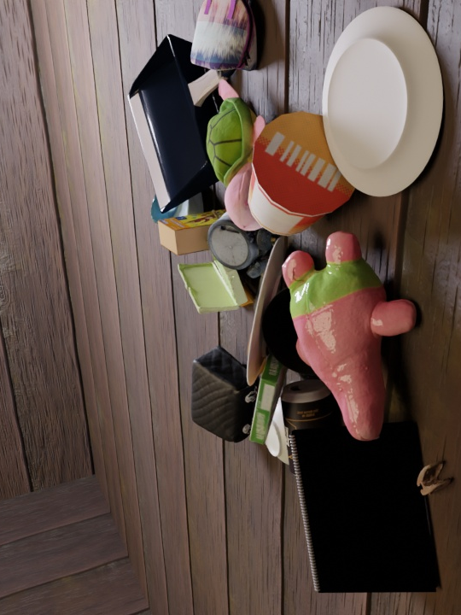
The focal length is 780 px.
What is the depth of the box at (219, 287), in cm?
129.1
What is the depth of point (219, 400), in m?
1.352
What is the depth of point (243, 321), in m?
1.282
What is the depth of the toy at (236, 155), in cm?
111.0
